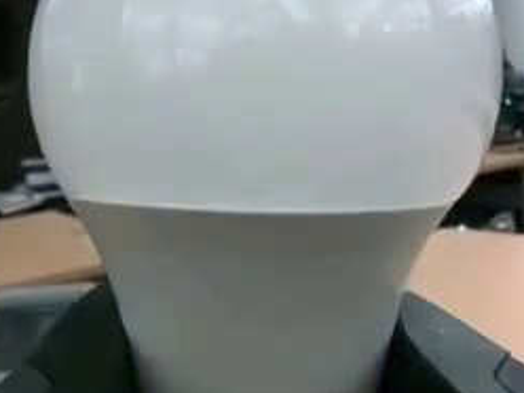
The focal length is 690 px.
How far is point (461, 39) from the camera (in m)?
0.075
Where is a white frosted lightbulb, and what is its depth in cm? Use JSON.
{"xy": [258, 129], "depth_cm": 7.0}
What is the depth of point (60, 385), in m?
0.068
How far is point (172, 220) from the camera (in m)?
0.073
